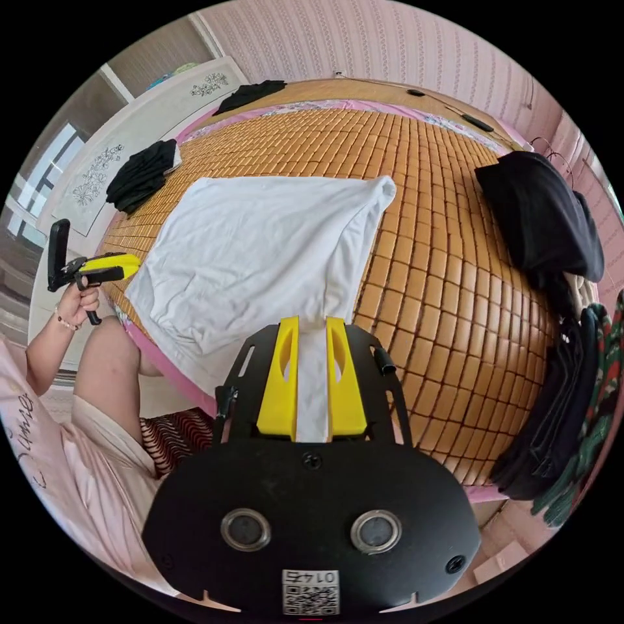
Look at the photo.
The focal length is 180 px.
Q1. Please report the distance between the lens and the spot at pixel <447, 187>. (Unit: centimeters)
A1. about 20.2 cm

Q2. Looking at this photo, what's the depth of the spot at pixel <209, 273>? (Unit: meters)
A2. about 0.228 m

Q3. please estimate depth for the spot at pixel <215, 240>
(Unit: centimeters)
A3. about 24.4 cm

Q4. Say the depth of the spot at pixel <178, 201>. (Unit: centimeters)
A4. about 31.8 cm

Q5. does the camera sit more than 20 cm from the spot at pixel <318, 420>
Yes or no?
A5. no

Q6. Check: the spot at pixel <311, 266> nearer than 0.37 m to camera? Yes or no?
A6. yes

